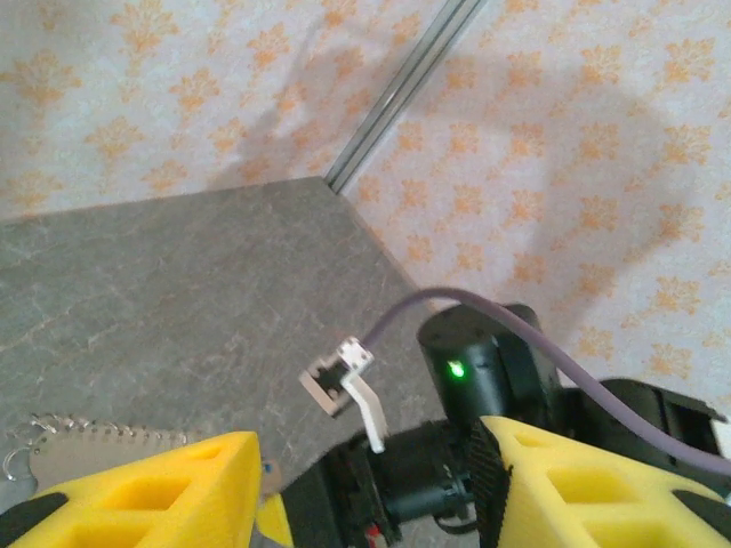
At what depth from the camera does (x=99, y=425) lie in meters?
0.378

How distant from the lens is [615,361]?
64.2 cm

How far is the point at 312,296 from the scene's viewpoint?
0.615 metres

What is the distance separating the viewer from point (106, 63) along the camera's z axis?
38.5 centimetres

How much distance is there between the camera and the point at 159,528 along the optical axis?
0.186 feet

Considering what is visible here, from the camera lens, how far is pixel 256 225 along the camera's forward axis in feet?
2.095

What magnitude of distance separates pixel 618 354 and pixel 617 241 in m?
0.164

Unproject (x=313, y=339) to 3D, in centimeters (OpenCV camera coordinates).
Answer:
(-5.9, 8.2, 56.9)

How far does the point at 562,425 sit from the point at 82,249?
472 mm

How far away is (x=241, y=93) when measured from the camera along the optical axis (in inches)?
20.50

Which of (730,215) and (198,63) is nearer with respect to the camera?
(198,63)

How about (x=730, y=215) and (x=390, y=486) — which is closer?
(x=390, y=486)

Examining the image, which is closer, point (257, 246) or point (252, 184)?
point (257, 246)

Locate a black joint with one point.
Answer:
(480, 372)

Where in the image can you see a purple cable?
[480, 307]

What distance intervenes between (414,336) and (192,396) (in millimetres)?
351

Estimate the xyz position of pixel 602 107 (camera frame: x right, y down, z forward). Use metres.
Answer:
(0.312, -0.215, 0.573)

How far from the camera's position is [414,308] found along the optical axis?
0.728 metres

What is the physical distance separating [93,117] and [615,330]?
0.687 m
